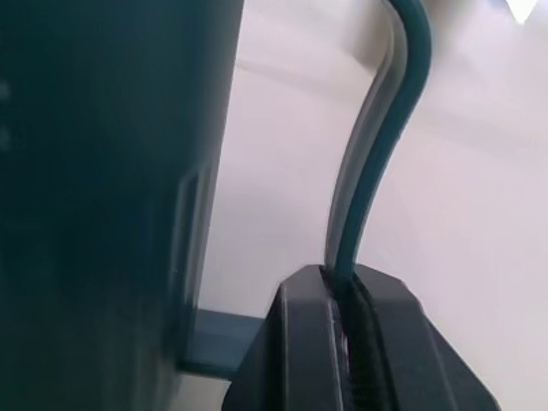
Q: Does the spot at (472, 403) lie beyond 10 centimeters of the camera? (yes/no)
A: No
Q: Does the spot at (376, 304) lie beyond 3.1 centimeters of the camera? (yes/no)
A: Yes
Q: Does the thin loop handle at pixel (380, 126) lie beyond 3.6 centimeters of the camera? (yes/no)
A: Yes
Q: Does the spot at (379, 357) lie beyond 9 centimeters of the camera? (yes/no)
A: No
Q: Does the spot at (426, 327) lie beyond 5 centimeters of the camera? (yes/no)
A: Yes
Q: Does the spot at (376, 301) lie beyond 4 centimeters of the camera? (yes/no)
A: Yes
